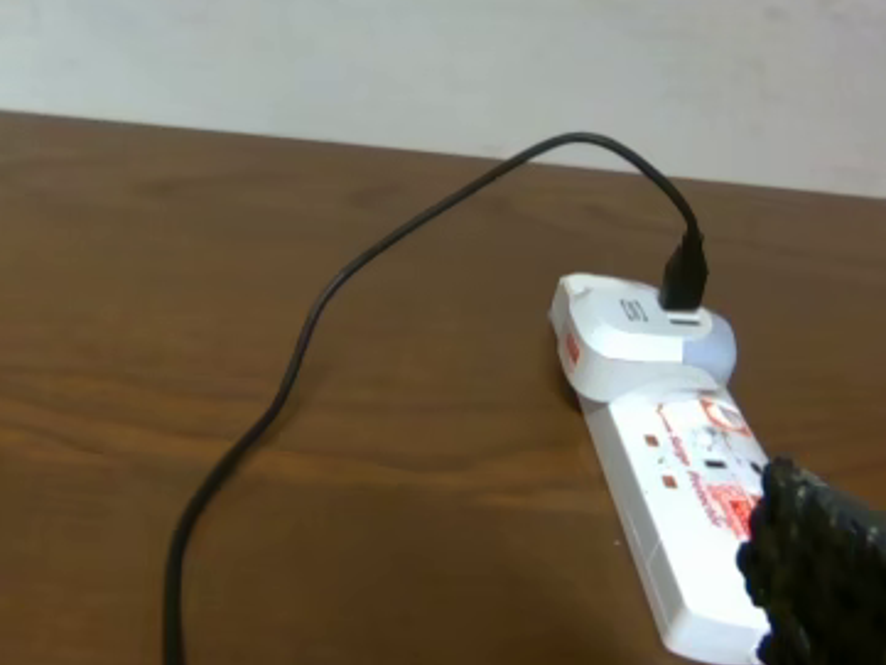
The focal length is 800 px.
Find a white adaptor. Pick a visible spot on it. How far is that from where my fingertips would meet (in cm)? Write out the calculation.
Where the fingertips would meet: at (329, 553), depth: about 9.5 cm
White adaptor: at (646, 354), depth: about 33.0 cm
Ahead = object depth - fingertip depth = 33.0 - 9.5 = 23.5 cm
Right of the fingertips: about 13.1 cm
Down from the fingertips: about 0.4 cm
Total distance = sqrt(ahead^2 + right^2 + down^2) = sqrt(23.5^2 + 13.1^2 + 0.4^2) = 26.9 cm
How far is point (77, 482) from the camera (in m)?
0.309
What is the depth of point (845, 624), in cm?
7.5
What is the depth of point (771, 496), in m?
0.086
